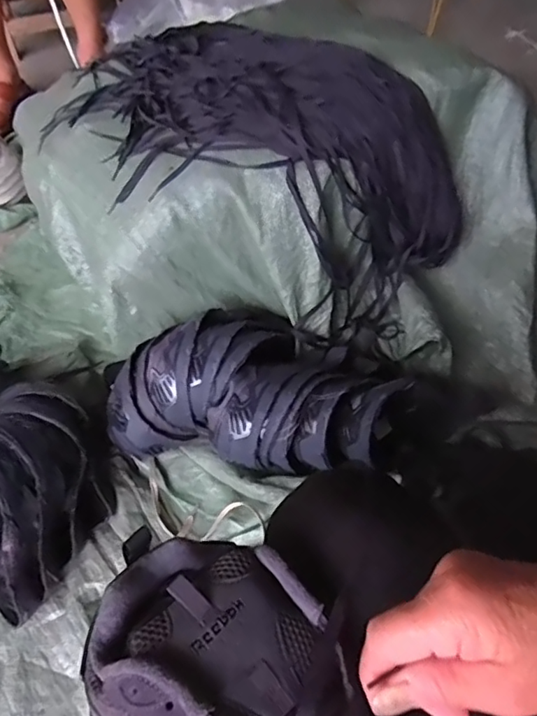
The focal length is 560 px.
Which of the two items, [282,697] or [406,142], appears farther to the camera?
[406,142]

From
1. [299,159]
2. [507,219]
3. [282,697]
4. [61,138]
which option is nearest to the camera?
[282,697]

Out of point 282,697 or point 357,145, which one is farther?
point 357,145

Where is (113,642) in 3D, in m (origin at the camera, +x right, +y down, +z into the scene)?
(-0.085, 0.156, 0.305)

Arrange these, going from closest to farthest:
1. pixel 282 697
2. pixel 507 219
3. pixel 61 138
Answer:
pixel 282 697, pixel 61 138, pixel 507 219

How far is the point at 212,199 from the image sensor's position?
77.5cm

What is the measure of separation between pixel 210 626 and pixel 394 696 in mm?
95

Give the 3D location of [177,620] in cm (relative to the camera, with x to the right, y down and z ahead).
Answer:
(-4.8, 13.8, 29.3)

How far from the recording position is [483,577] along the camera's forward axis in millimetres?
263

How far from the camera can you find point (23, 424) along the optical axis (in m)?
0.730

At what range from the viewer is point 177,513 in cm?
79.5

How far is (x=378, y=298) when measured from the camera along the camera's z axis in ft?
3.175

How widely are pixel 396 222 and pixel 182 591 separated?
0.698 metres

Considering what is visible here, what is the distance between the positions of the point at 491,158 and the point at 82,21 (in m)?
1.056

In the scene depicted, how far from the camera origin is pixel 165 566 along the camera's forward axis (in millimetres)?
334

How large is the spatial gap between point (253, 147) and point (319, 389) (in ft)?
1.137

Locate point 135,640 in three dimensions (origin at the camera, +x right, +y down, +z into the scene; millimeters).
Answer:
(-68, 144, 285)

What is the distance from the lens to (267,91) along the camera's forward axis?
78.1 cm

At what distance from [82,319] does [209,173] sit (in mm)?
387

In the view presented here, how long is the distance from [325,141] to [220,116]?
6.15 inches

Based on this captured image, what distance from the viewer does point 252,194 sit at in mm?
782

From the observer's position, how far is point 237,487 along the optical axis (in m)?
0.785

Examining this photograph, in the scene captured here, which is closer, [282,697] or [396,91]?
[282,697]
